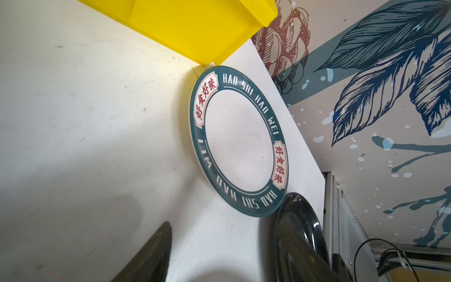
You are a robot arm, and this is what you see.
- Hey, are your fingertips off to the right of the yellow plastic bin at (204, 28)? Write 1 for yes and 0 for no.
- 1
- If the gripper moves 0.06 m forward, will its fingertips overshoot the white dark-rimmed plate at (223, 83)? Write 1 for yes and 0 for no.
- 0
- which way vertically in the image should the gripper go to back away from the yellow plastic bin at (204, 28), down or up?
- down
